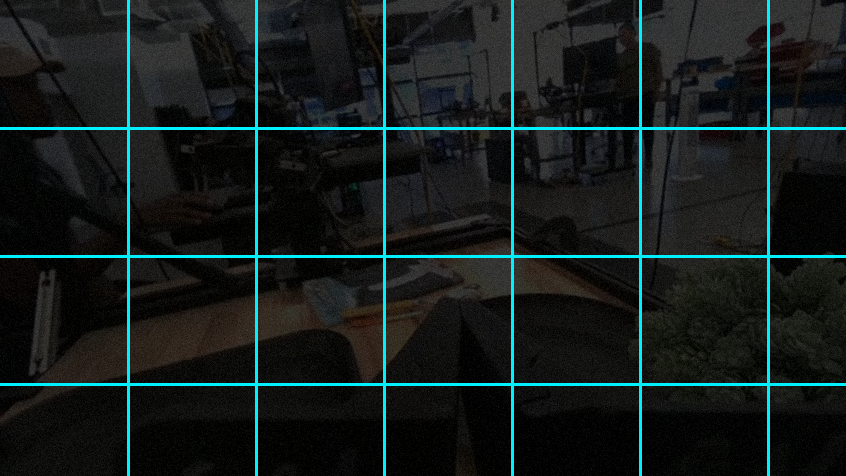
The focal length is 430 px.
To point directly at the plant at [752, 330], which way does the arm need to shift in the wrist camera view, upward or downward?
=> down
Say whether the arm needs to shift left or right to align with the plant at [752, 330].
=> right
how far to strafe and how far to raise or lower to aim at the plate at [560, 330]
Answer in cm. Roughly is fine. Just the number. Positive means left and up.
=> -15, -20
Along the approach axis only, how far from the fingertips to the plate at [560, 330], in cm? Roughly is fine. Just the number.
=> 31
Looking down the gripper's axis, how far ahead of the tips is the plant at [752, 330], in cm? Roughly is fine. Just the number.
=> 11
